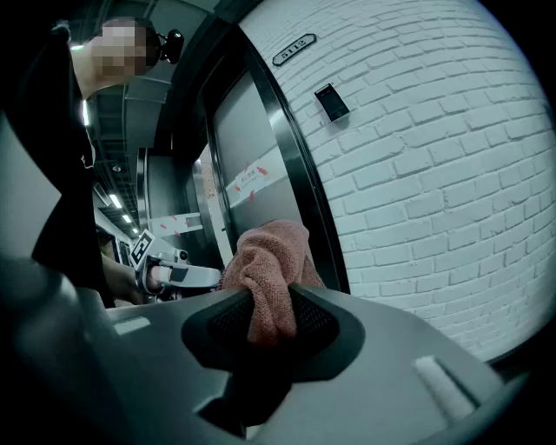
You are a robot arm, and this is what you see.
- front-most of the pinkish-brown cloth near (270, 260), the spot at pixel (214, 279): The pinkish-brown cloth near (270, 260).
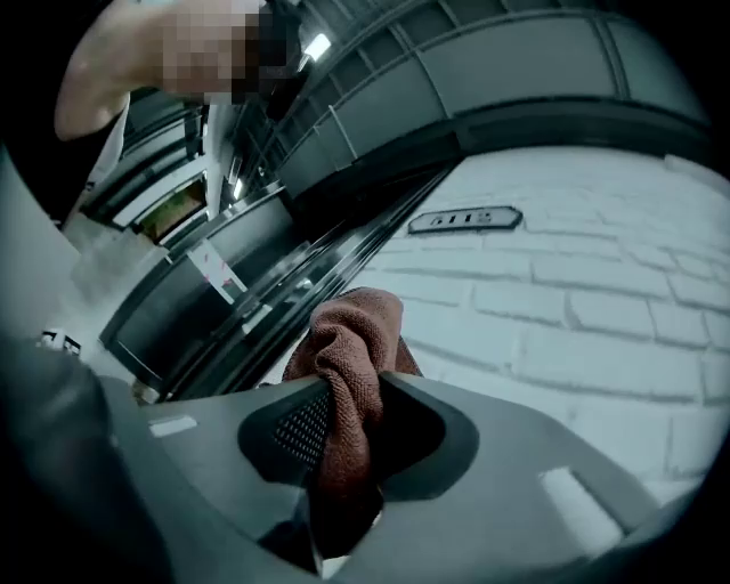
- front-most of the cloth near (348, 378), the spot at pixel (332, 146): The cloth near (348, 378).
